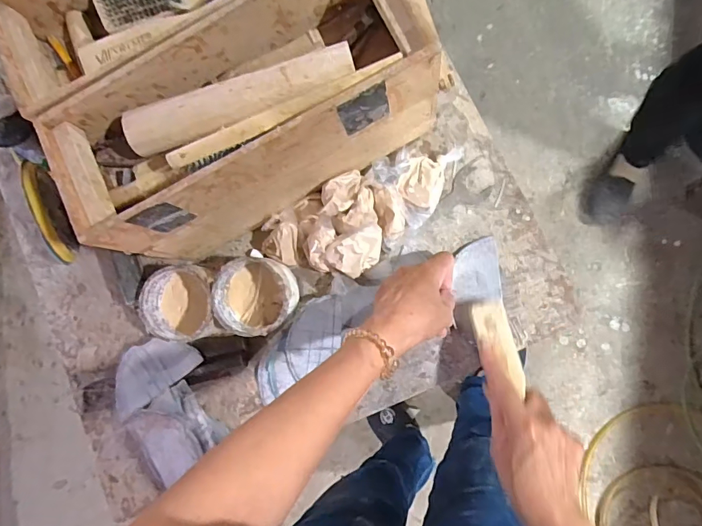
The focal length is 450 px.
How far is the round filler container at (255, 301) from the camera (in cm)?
48.9
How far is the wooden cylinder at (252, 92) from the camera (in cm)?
37.9
